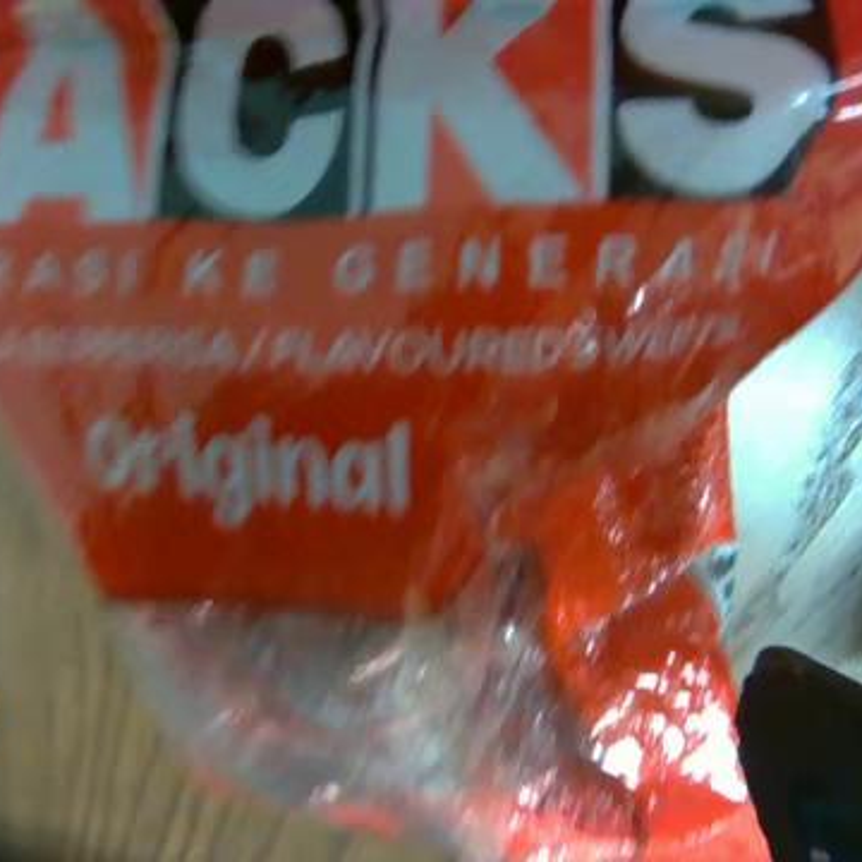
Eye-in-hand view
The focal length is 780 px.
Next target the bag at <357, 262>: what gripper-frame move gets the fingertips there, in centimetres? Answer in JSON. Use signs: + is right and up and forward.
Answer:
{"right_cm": 0.0, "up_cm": 5.8, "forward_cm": -1.2}
